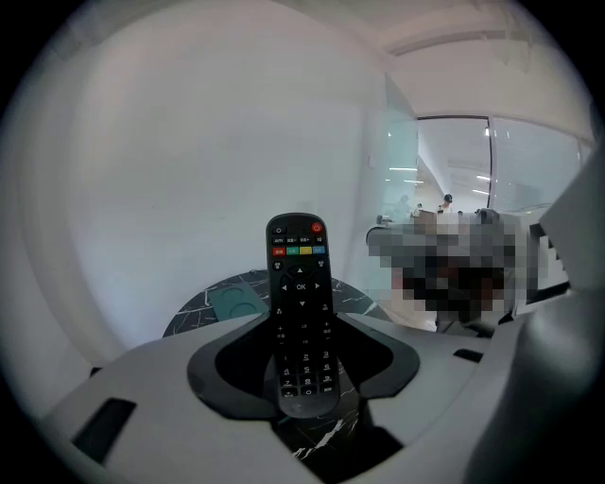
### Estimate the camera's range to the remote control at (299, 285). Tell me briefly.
Depth: 95 mm.

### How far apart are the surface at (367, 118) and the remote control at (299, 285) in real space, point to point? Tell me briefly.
Straight line: 1196 mm.

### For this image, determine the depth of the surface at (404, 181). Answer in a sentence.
I'd say 1115 mm.

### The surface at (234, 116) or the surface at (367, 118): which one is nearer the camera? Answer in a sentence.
The surface at (234, 116) is in front.

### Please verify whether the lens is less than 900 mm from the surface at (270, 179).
Yes.

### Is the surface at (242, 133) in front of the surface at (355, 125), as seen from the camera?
Yes.

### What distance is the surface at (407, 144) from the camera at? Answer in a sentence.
It's 1016 mm away.

